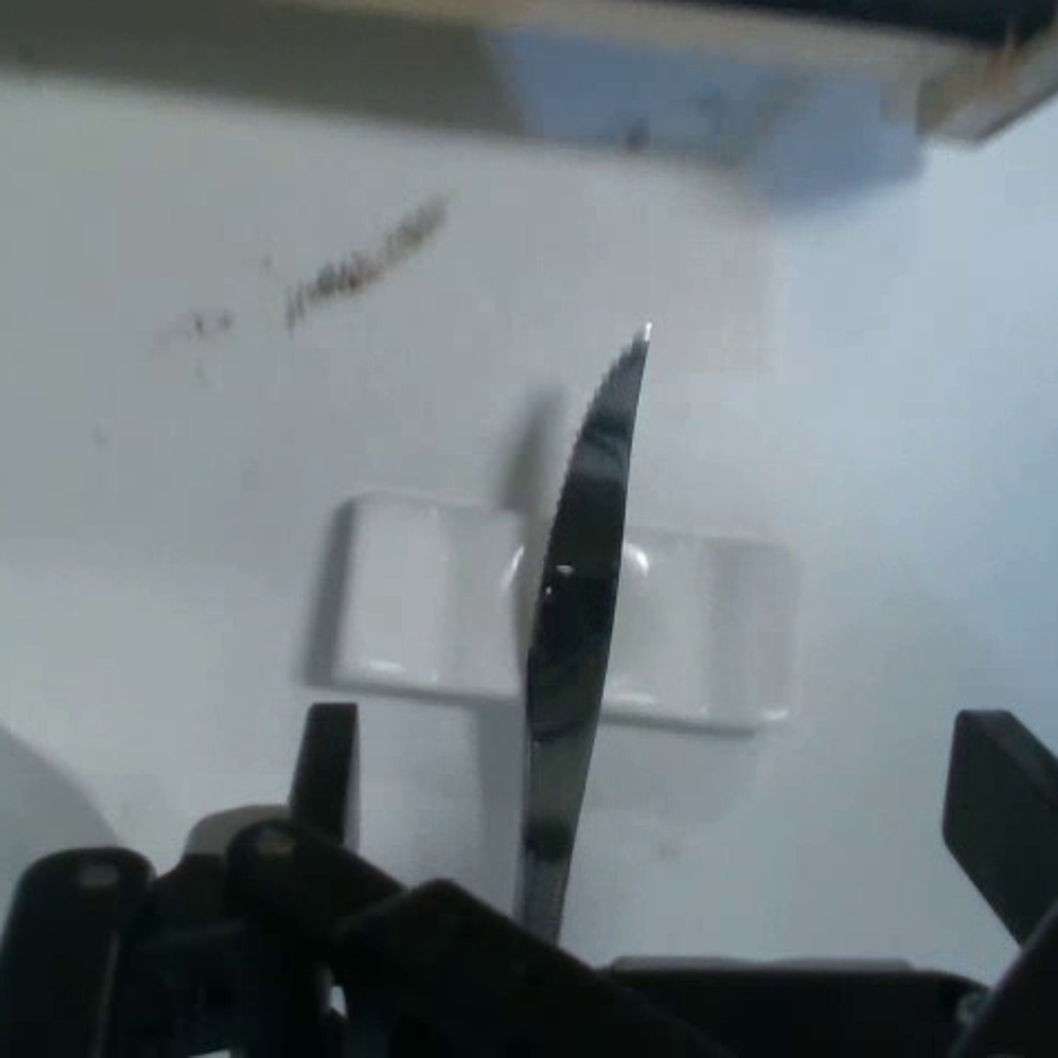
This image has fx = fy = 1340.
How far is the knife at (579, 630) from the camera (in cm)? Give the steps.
Real size: about 1.6 cm
Edge pixels: (532, 623), (611, 635)
Apparent size = sqrt((611 - 532)^2 + (635 - 623)^2) = 80 px
Depth = focal length * real size / apparent size = 1340 * 1.6 / 80 = 26.8 cm
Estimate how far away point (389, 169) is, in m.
0.30
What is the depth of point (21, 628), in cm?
28.1
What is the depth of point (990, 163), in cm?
31.5
